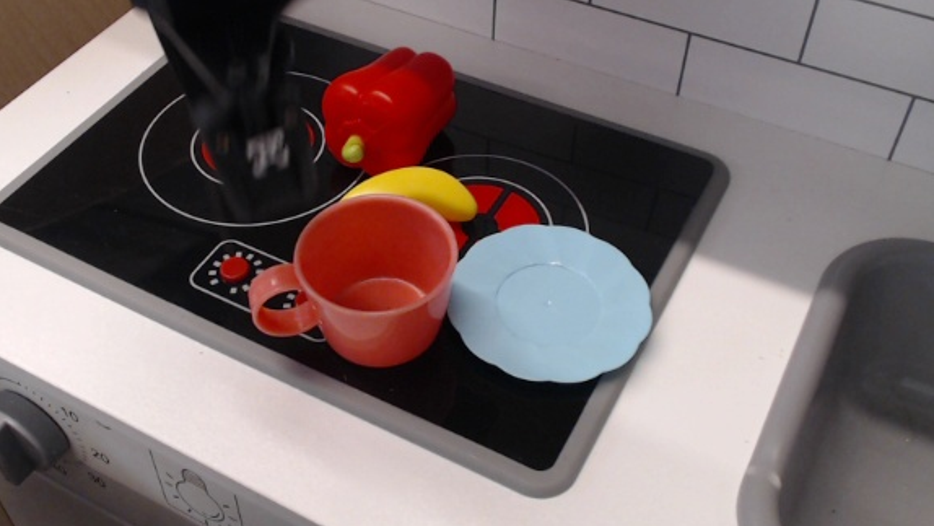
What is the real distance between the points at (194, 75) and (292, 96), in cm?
8.1
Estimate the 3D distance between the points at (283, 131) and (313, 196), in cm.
3.5
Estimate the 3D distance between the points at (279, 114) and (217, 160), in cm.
2.2
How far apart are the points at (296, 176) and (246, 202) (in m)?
0.02
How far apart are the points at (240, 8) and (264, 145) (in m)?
0.04
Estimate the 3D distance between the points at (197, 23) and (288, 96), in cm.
3.3
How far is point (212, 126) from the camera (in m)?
0.27
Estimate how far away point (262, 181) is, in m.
0.30
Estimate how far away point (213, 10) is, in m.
0.28
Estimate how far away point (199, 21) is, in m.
0.28
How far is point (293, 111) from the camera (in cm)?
27.7
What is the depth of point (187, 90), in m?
0.34
